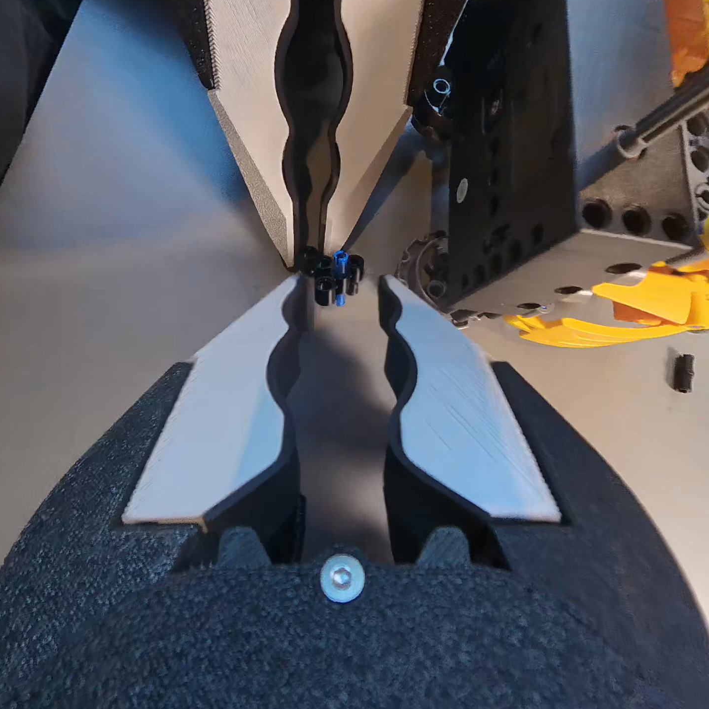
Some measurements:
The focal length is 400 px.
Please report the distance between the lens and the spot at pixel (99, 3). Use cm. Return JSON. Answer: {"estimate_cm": 17.0}
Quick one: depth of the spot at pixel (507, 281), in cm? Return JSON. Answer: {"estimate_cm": 9.4}
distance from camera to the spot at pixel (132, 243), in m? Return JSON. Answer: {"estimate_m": 0.151}
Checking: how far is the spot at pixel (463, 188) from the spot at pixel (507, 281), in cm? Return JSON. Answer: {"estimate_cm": 4.0}
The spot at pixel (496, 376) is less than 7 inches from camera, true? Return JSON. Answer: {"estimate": true}
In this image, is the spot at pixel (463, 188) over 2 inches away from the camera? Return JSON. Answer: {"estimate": true}
